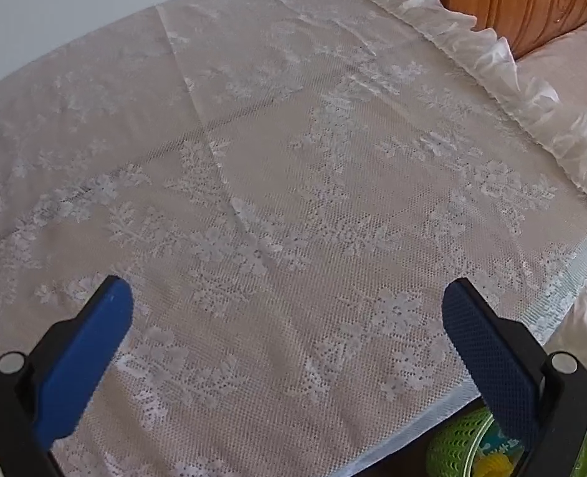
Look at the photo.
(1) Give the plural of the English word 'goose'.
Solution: Geese
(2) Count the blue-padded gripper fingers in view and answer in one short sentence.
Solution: There are two blue-padded gripper fingers.
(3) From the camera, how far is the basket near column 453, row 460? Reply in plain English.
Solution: That's 51.1 centimetres.
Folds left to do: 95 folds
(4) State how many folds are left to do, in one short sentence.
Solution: There are 95 folds left to do.
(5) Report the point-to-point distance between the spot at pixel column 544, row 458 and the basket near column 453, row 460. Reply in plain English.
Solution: Straight line: 60.9 centimetres.
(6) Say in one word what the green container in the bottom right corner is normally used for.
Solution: Storage
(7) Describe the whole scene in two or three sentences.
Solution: A pale, lacy cloth with a floral pattern covers a wide flat surface, and a ruffled edge of fabric lies near some orange-brown wood at the top right. Black gripper fingers with blue pads reach in from the lower left and lower right. A green container with something yellow inside is partly visible in the bottom right corner.
